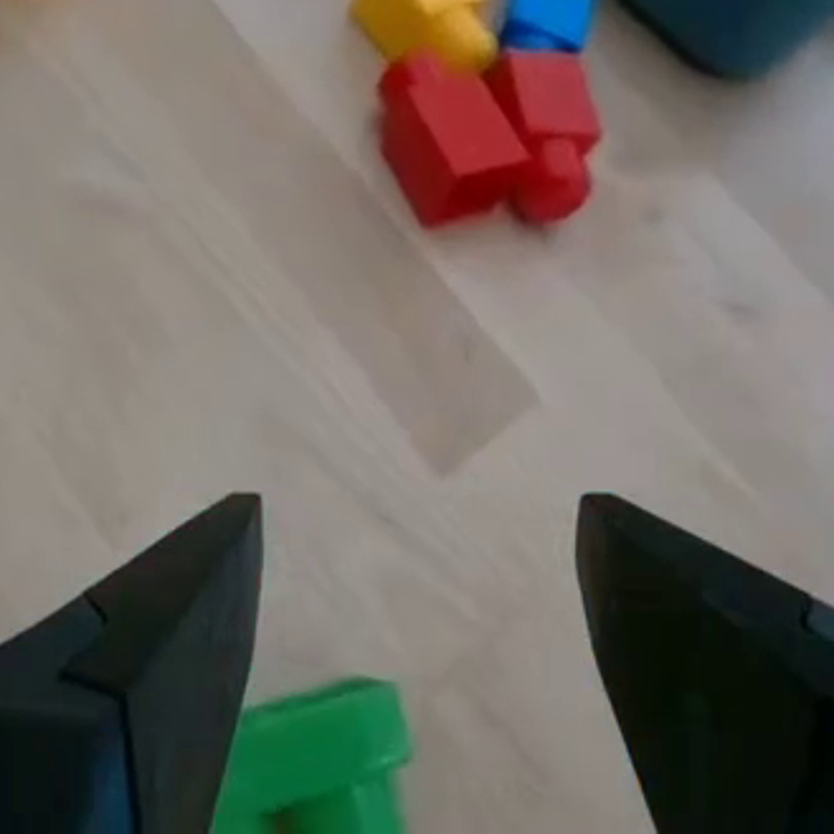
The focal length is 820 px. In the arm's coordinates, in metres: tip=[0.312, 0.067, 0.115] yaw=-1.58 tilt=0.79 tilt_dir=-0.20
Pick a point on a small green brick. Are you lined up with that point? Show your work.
Small green brick: pixel (313, 754)
Spot straight below the gripper: (294, 638)
Offset right in the picture ≈ 0.000 m
Offset up in the picture ≈ -0.029 m
Picture right, in the arm's axes = (cos(yaw), sin(yaw)) = (cos(-1.58), sin(-1.58)) = (-0.009, -1.000)
Picture up, in the arm's axes = (-sin(yaw), cos(yaw)) = (1.000, -0.009)
Move = offset right × picture right + offset up × picture up = 0.000 × (-0.009, -1.000) + (-0.029) × (1.000, -0.009) = (-0.029, 0.000) m
Target = tip + move = (0.312, 0.067) + (-0.029, 0.000) = (0.283, 0.067) m
Distance to move = √((-0.029)² + 0.000²) = 0.029 m
Lined up (within 0.02 m)? 0.029 ≥ 0.02, so no
